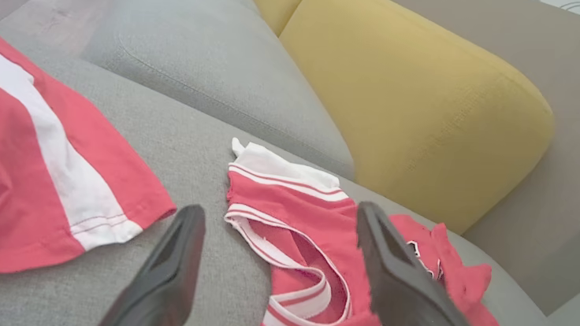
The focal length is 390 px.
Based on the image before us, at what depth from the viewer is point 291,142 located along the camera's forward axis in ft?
2.34

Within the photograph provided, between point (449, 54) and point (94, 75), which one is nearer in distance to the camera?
point (94, 75)

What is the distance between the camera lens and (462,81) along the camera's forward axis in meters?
0.74

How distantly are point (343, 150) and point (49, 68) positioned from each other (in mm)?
579

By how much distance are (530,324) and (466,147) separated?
32.2cm

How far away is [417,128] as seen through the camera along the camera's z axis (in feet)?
2.52

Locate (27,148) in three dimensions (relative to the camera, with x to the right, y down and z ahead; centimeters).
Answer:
(-15.2, -0.8, 21.5)

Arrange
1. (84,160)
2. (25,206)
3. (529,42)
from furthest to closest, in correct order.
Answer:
(529,42), (84,160), (25,206)

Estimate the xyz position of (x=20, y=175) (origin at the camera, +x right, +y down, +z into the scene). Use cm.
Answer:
(-15.2, 0.7, 20.8)

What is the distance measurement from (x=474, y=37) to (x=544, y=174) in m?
0.50

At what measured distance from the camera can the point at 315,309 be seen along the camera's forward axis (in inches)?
9.88

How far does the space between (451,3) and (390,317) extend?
55.17 inches

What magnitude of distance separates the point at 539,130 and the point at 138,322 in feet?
2.93

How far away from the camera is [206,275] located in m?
0.26

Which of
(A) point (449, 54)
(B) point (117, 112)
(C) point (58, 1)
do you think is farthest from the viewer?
(C) point (58, 1)

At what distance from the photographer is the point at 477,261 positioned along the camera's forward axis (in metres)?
0.68

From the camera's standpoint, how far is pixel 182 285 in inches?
3.18

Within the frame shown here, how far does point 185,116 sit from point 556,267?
2.611 feet

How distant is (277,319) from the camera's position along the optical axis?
0.24 meters

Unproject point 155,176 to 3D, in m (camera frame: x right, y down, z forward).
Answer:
(-0.098, 0.010, 0.278)

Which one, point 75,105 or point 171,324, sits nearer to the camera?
point 171,324

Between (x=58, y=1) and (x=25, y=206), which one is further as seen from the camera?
(x=58, y=1)

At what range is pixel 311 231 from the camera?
1.194 feet
